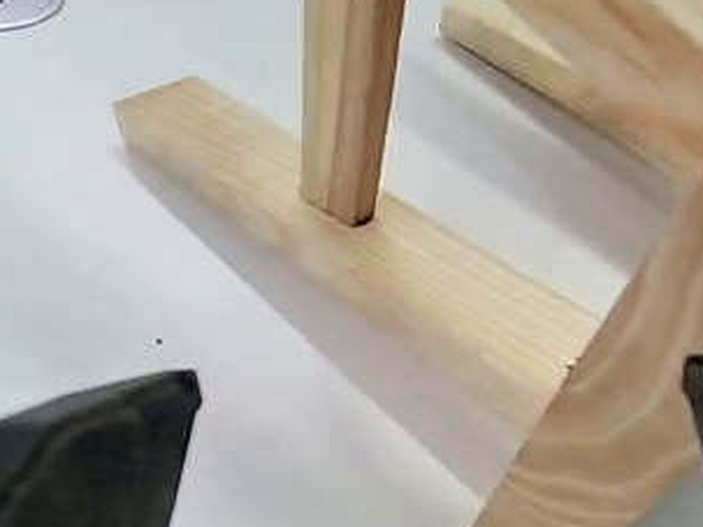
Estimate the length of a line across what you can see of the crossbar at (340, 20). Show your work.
Physical size: about 2.9 cm
Edges: (304, 20), (402, 21)
Apparent size = sqrt((402 - 304)^2 + (21 - 20)^2) = 98 px
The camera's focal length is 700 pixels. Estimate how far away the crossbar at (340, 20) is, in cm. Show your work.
Depth = focal length * physical size / apparent size = 700 * 2.9 / 98 = 20.7 cm
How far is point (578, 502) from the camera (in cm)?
13.7
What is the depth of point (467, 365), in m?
0.225
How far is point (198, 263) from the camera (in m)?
0.259
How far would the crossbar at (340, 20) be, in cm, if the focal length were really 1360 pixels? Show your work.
Depth = focal length * physical size / apparent size = 1360 * 2.9 / 98 = 40.2 cm
